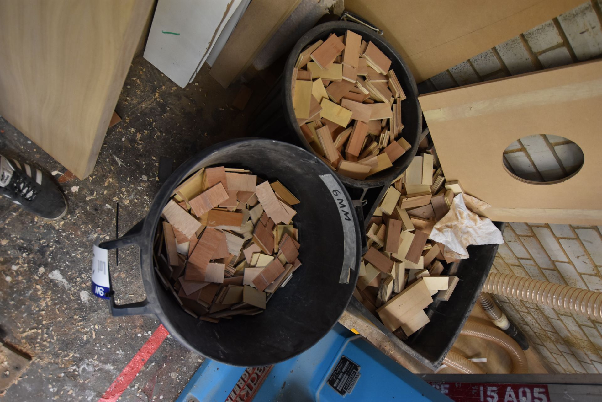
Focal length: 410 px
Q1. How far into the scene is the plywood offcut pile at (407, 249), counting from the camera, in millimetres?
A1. 1057mm.

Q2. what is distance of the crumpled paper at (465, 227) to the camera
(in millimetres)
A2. 1060mm.

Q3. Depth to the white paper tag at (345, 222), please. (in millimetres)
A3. 819mm.

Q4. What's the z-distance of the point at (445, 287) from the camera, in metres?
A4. 1.062m.

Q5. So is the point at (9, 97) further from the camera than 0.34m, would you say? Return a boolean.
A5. True

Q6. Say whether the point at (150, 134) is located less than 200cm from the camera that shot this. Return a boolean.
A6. True

